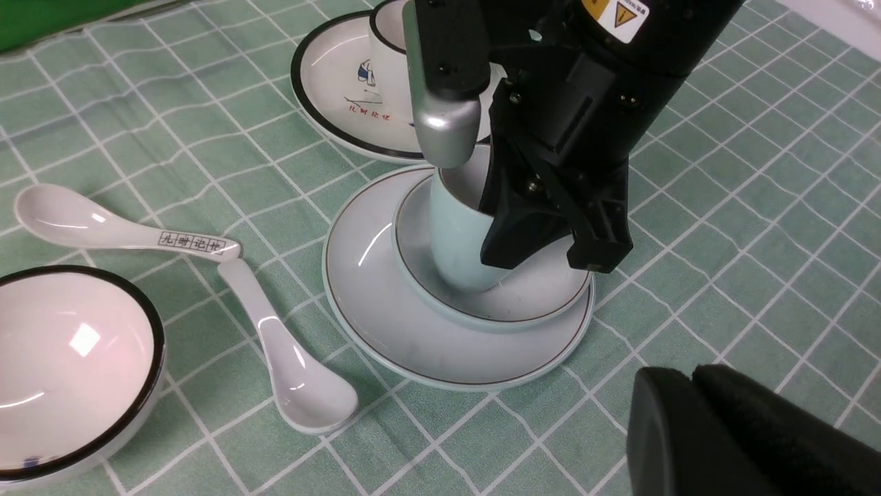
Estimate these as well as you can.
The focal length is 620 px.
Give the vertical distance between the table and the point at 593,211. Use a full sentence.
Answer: The point at 593,211 is 0.157 metres above the table.
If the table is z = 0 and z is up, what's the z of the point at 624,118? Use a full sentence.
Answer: Measured up from the table, the point at 624,118 is at 0.189 metres.
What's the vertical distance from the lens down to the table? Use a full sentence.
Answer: The camera is 0.351 metres above the table.
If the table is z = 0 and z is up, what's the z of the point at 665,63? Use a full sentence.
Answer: Relative to the table, the height of the point at 665,63 is 0.215 metres.
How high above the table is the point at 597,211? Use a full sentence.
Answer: The point at 597,211 is 0.157 metres above the table.
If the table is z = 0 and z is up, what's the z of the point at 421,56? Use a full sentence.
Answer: Measured up from the table, the point at 421,56 is at 0.205 metres.
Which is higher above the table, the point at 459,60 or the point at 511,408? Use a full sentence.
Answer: Of the point at 459,60 and the point at 511,408, the point at 459,60 is higher.
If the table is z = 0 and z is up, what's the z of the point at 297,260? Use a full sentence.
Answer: Measured up from the table, the point at 297,260 is at 0.000 metres.
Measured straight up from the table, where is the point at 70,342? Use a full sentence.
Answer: Measured up from the table, the point at 70,342 is at 0.023 metres.
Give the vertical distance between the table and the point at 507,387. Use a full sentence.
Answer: Measured up from the table, the point at 507,387 is at 0.019 metres.
